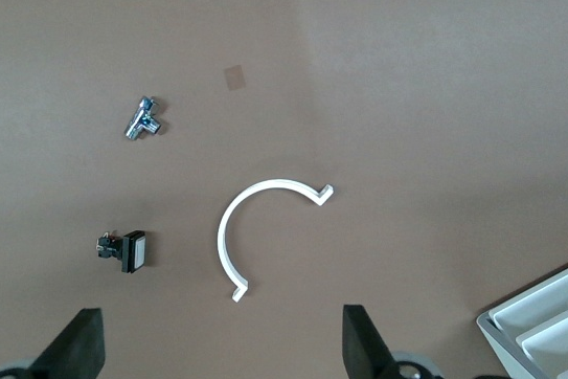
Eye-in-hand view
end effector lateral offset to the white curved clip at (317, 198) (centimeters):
right by 9.6
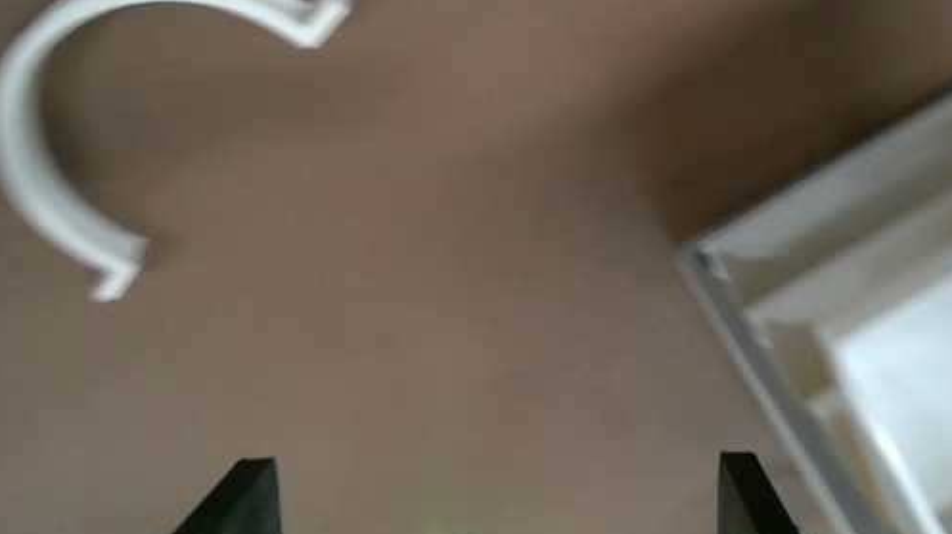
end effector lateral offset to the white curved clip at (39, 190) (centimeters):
left by 22.3
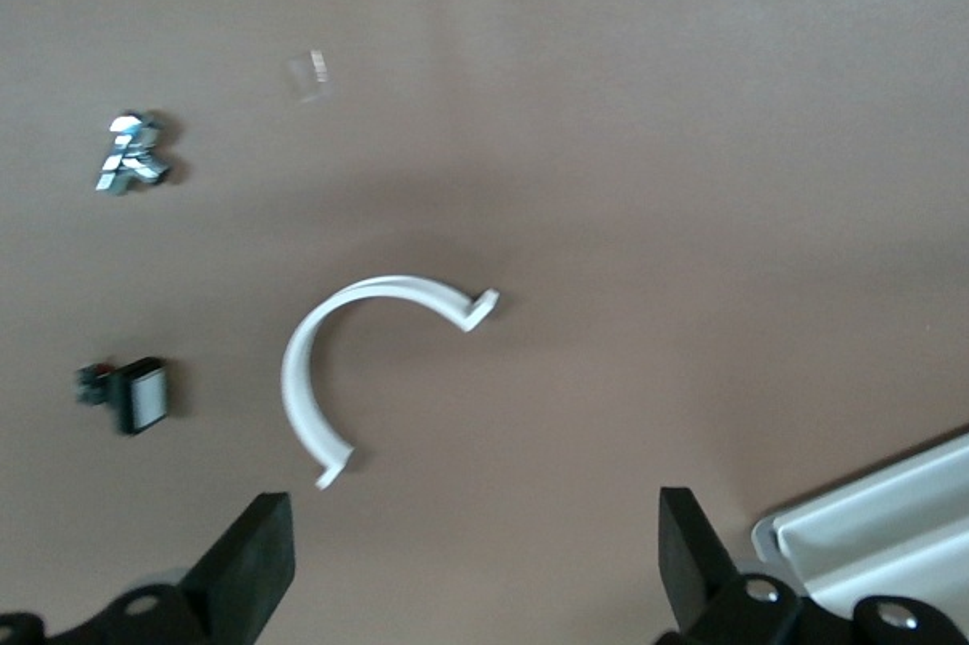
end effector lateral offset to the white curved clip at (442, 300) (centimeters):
left by 4.1
